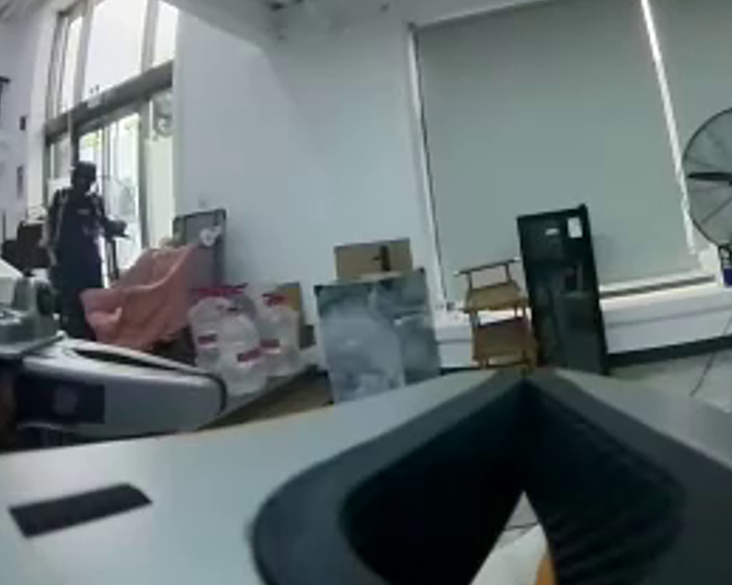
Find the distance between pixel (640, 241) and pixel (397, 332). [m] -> 1.67 metres
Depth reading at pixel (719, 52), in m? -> 1.83 metres
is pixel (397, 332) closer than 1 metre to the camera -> No
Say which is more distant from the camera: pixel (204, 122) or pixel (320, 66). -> Pixel (204, 122)
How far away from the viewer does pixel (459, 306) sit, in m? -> 3.10 metres
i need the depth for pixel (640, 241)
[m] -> 2.40 metres
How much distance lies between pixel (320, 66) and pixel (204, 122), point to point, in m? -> 1.32 metres
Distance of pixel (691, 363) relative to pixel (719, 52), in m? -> 2.12 metres
